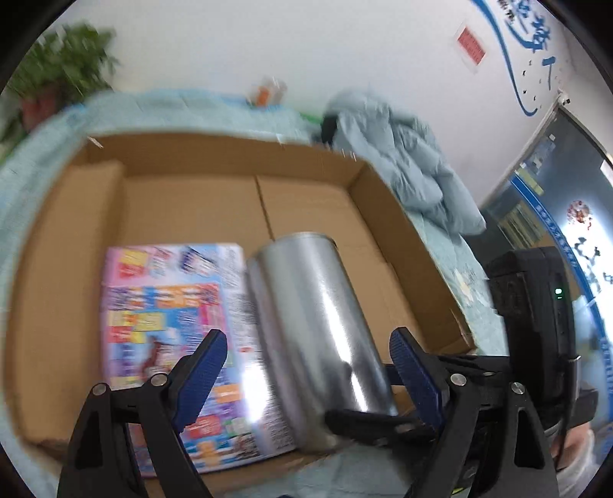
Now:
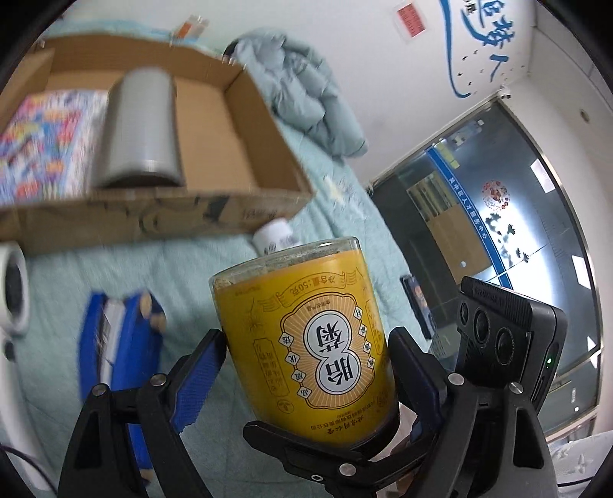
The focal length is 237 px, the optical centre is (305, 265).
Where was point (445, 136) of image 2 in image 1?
[524, 160]
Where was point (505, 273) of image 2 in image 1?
[594, 300]
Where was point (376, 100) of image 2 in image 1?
[460, 140]
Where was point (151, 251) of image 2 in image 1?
hidden
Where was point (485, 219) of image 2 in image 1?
[574, 245]
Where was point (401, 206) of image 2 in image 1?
[495, 243]
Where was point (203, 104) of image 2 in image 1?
[337, 218]
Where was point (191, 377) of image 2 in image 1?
on the gripper
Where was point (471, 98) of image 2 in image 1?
[538, 113]
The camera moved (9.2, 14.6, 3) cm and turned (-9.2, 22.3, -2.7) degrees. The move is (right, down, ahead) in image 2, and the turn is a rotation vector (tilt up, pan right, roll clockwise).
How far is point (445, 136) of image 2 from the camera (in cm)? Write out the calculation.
In image 1: (524, 160)
Lens distortion: too large to triangulate
Depth ≈ 190.2 cm
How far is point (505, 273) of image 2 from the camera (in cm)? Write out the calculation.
In image 1: (594, 300)
Lens distortion: too large to triangulate
Depth ≈ 174.3 cm
